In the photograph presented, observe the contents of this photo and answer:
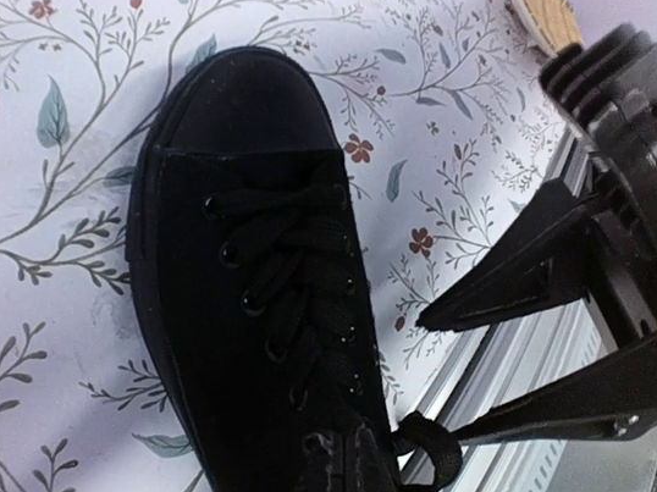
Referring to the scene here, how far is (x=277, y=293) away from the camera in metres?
0.129

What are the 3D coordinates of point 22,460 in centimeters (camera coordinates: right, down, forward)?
(-11.1, 7.8, 10.9)

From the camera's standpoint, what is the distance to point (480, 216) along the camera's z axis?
0.884 ft

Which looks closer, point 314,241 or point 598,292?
point 314,241

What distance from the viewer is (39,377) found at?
120mm

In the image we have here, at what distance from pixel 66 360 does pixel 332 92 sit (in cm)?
18.3

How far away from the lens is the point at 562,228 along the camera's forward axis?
13.6cm

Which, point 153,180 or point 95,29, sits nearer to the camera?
point 153,180

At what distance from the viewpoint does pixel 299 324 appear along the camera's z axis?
0.127m

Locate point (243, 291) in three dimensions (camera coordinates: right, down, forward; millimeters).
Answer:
(-26, 14, 127)

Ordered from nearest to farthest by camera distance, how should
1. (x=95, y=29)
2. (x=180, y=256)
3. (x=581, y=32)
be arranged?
1. (x=180, y=256)
2. (x=95, y=29)
3. (x=581, y=32)

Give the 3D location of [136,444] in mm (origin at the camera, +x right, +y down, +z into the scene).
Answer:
(-73, 75, 134)

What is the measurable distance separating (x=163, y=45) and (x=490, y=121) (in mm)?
245

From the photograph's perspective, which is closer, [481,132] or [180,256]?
[180,256]

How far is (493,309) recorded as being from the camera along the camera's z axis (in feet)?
0.558

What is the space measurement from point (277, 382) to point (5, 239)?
111 mm

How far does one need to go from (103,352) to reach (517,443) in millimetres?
263

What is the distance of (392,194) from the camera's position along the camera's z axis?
228mm

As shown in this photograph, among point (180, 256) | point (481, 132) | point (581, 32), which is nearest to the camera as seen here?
point (180, 256)

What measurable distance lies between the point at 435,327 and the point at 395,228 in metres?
0.069

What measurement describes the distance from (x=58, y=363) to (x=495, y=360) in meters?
0.245

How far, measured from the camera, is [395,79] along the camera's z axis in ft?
0.813

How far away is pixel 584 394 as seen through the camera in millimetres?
106
